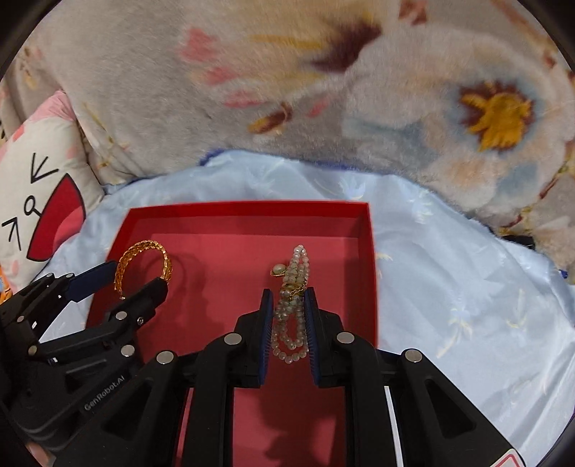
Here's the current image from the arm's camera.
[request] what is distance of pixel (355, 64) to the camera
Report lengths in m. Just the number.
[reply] 0.110
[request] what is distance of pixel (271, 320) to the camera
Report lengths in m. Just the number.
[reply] 0.097
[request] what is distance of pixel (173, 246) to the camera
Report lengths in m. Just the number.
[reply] 0.218
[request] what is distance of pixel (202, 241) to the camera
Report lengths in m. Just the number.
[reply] 0.217
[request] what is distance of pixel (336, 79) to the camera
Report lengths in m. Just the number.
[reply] 0.126
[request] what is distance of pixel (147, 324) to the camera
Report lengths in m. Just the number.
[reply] 0.177
